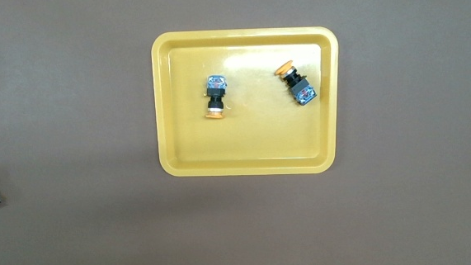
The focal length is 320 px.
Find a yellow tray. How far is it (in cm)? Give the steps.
Pixel: (268, 135)
Opposite edges: (155, 104), (335, 99)
Apparent span = sqrt((335 - 155)^2 + (104 - 99)^2) = 180 px
Real span ≈ 33.1 cm
Distance from the camera = focal length * real span / apparent span = 320 * 33.1 / 180 = 58.8 cm
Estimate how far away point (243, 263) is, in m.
0.68
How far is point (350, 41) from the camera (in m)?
0.58
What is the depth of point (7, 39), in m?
0.60
